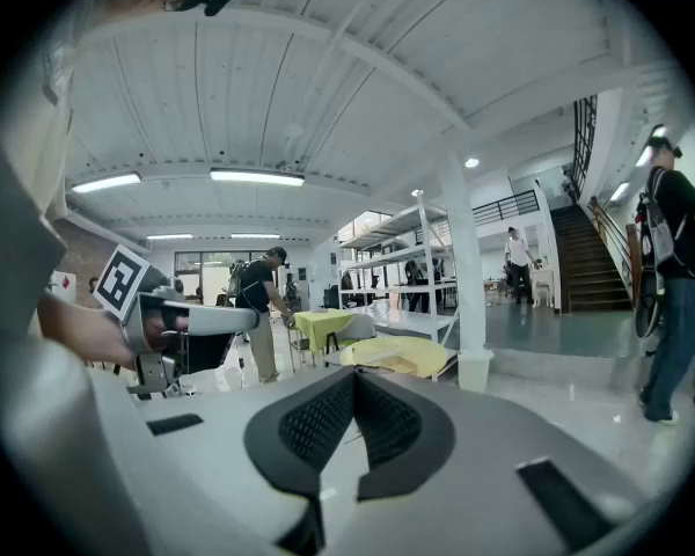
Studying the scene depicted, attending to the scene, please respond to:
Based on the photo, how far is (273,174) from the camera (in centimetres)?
197.1

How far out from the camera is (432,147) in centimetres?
187.7

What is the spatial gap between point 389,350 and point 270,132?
251.3 centimetres

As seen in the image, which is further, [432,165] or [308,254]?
[308,254]

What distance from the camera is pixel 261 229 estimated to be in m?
4.88

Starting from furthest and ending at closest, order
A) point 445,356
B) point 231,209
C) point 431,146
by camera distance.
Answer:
1. point 231,209
2. point 431,146
3. point 445,356

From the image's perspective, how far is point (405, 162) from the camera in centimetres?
232.1

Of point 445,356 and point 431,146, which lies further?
point 431,146

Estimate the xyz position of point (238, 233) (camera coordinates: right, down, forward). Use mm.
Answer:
(-3011, -1218, 4322)

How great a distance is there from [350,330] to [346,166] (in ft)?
7.93

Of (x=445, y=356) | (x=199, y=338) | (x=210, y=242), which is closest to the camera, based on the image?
(x=199, y=338)

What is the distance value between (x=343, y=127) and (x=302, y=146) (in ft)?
1.95

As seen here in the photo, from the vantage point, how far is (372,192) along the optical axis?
309.6cm

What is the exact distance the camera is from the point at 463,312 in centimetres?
173.4

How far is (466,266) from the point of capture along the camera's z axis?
1702 mm

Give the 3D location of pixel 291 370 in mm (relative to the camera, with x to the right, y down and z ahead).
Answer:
(-806, 1315, 2290)

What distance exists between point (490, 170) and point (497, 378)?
25.074 ft

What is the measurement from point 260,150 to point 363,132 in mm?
1356

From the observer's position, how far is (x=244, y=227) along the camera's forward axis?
4595 mm

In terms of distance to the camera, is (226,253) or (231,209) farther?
(226,253)

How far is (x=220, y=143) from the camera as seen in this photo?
62.08 inches

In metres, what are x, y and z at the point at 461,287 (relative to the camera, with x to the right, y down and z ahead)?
(1.273, 0.112, 1.749)

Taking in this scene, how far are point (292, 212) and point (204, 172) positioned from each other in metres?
2.36
